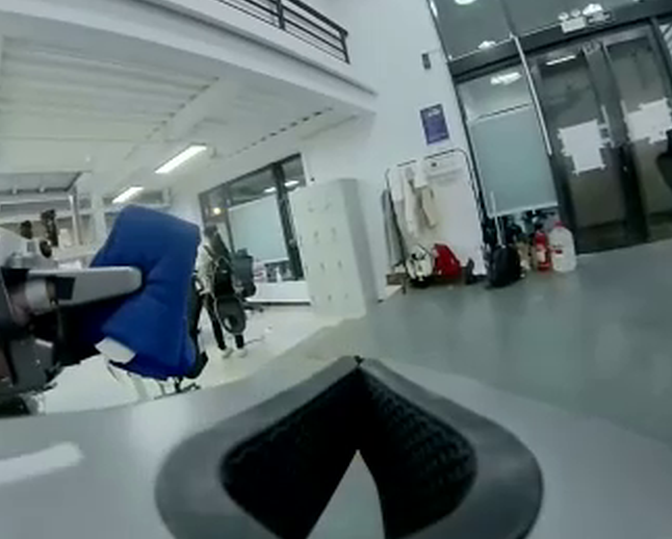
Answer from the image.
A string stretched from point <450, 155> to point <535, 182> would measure 104 cm.
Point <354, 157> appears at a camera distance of 391 cm.
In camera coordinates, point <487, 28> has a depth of 274 cm.
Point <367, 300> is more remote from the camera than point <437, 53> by 104 cm.
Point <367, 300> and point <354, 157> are 187 cm apart.
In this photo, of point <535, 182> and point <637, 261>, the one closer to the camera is point <637, 261>.
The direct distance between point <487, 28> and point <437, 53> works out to 74 cm.
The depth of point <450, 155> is 315 cm.
